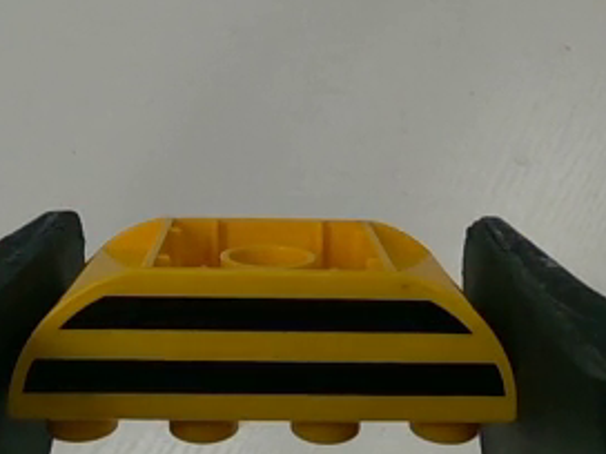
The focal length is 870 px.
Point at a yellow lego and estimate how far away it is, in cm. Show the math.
Position in the image: (201, 323)
Endpoints: (36, 330), (491, 330)
Apparent size = 491 − 36 = 455 px
Real size ≈ 5.5 cm
Distance = focal length × real size ÷ apparent size = 870 × 5.5 ÷ 455 = 10.5 cm
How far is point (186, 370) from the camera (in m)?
0.104
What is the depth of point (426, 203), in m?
0.338
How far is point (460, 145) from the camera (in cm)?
34.6
